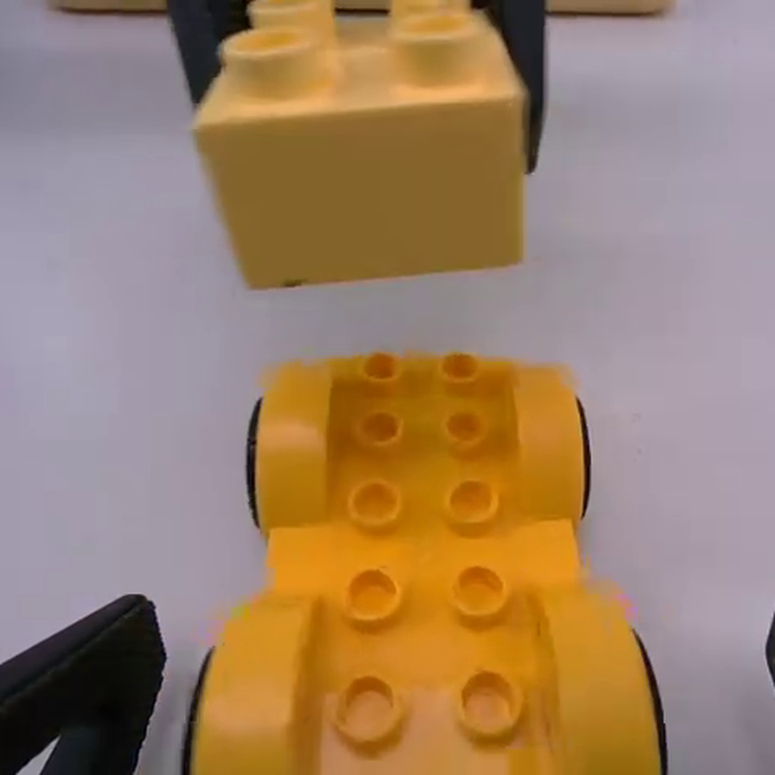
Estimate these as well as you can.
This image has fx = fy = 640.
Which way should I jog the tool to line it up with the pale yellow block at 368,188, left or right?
left
